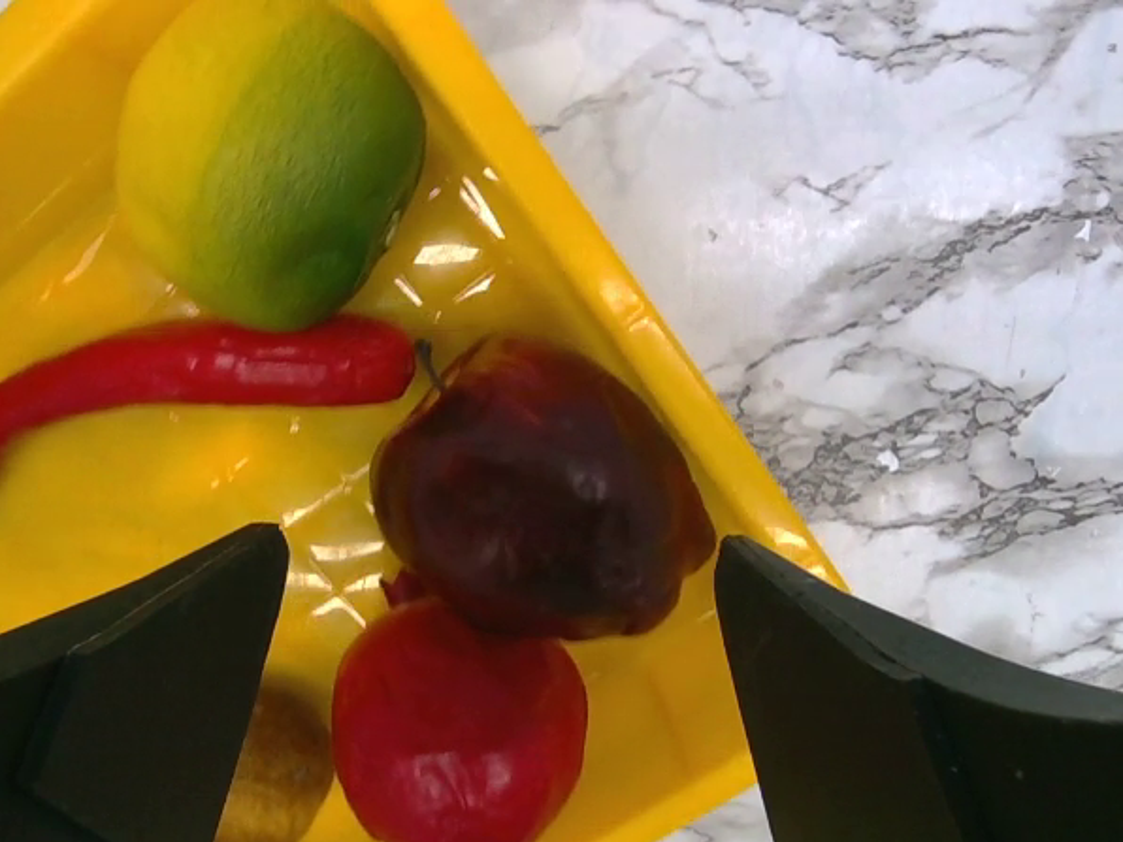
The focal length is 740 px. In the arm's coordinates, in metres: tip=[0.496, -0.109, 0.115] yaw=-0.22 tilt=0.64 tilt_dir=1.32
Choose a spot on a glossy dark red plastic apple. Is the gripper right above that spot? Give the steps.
Glossy dark red plastic apple: at (539, 498)
Spot straight below the gripper: (495, 527)
Gap right in the image ≈ 0.010 m
Gap up in the image ≈ 0.006 m
Image right, in the arm's axes = (cos(yaw), sin(yaw)) = (cos(-0.22), sin(-0.22)) = (0.976, -0.218)
Image up, in the arm's axes = (-sin(yaw), cos(yaw)) = (0.218, 0.976)
Move = gap right × image right + gap up × image up = 0.010 × (0.976, -0.218) + 0.006 × (0.218, 0.976) = (0.011, 0.004) m
Goal = tip + move = (0.496, -0.109) + (0.011, 0.004) = (0.507, -0.105) m
Length of the move = √(0.011² + 0.004²) = 0.012 m
Lined up (within 0.02 m)? 0.012 < 0.02, so yes
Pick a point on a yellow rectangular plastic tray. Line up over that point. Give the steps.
Yellow rectangular plastic tray: at (16, 127)
Spot straight below the gripper: (495, 527)
Gap right in the image ≈ -0.103 m
Gap up in the image ≈ 0.088 m
Image right, in the arm's axes = (cos(yaw), sin(yaw)) = (cos(-0.22), sin(-0.22)) = (0.976, -0.218)
Image up, in the arm's axes = (-sin(yaw), cos(yaw)) = (0.218, 0.976)
Move = gap right × image right + gap up × image up = -0.103 × (0.976, -0.218) + 0.088 × (0.218, 0.976) = (-0.081, 0.108) m
Goal = tip + move = (0.496, -0.109) + (-0.081, 0.108) = (0.415, -0.001) m
Length of the move = √((-0.081)² + 0.108²) = 0.135 m
Lined up already (within 0.02 m)? 0.135 ≥ 0.02, so no
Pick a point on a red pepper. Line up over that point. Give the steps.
Red pepper: at (355, 358)
Spot straight below the gripper: (495, 527)
Gap right in the image ≈ -0.037 m
Gap up in the image ≈ 0.035 m
Image right, in the arm's axes = (cos(yaw), sin(yaw)) = (cos(-0.22), sin(-0.22)) = (0.976, -0.218)
Image up, in the arm's axes = (-sin(yaw), cos(yaw)) = (0.218, 0.976)
Move = gap right × image right + gap up × image up = -0.037 × (0.976, -0.218) + 0.035 × (0.218, 0.976) = (-0.028, 0.042) m
Goal = tip + move = (0.496, -0.109) + (-0.028, 0.042) = (0.468, -0.067) m
Length of the move = √((-0.028)² + 0.042²) = 0.050 m
Lined up already (within 0.02 m)? 0.050 ≥ 0.02, so no
